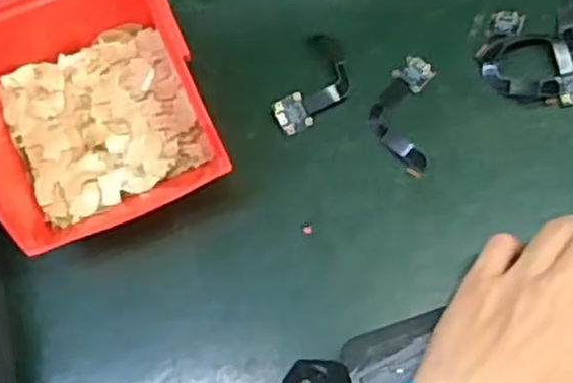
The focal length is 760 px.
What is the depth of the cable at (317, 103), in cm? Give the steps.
Opposite edges: (336, 40), (285, 136)
Actual size ≈ 6.7 cm
Size in pixels = √((336 − 285)² + (136 − 40)²) = 109 px
Distance from the camera = focal length × actual size ÷ size in pixels = 760 × 6.7 ÷ 109 = 46.7 cm
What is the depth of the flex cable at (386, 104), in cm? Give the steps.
Opposite edges: (419, 56), (408, 174)
Actual size ≈ 7.3 cm
Size in pixels = √((419 − 408)² + (174 − 56)²) = 119 px
Distance from the camera = focal length × actual size ÷ size in pixels = 760 × 7.3 ÷ 119 = 46.6 cm
